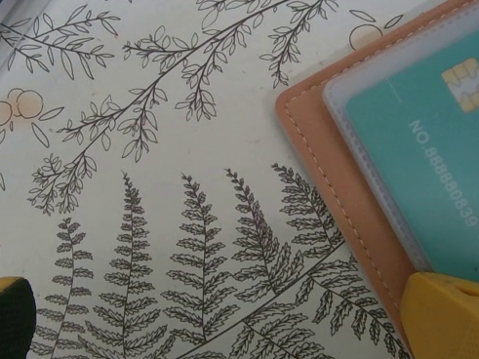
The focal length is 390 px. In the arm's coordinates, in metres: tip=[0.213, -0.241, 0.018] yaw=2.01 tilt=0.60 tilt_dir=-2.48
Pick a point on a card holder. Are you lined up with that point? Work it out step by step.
Card holder: at (307, 122)
Where the gripper would land, going straight down: (224, 284)
Offset right in the image ≈ 0.024 m
Offset up in the image ≈ 0.043 m
Image right, in the arm's axes = (cos(yaw), sin(yaw)) = (cos(2.01), sin(2.01)) = (-0.425, 0.905)
Image up, in the arm's axes = (-sin(yaw), cos(yaw)) = (-0.905, -0.425)
Move = offset right × image right + offset up × image up = 0.024 × (-0.425, 0.905) + 0.043 × (-0.905, -0.425) = (-0.049, 0.003) m
New position = tip + move = (0.213, -0.241) + (-0.049, 0.003) = (0.164, -0.238) m
Distance to move = √((-0.049)² + 0.003²) = 0.049 m
Lined up (within 0.02 m)? 0.049 ≥ 0.02, so no
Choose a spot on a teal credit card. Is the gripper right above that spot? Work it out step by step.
Teal credit card: at (440, 127)
Where the gripper would land, going straight down: (224, 284)
Offset right in the image ≈ 0.054 m
Offset up in the image ≈ 0.039 m
Image right, in the arm's axes = (cos(yaw), sin(yaw)) = (cos(2.01), sin(2.01)) = (-0.425, 0.905)
Image up, in the arm's axes = (-sin(yaw), cos(yaw)) = (-0.905, -0.425)
Move = offset right × image right + offset up × image up = 0.054 × (-0.425, 0.905) + 0.039 × (-0.905, -0.425) = (-0.058, 0.032) m
New position = tip + move = (0.213, -0.241) + (-0.058, 0.032) = (0.155, -0.209) m
Distance to move = √((-0.058)² + 0.032²) = 0.066 m
Lined up (within 0.02 m)? 0.066 ≥ 0.02, so no
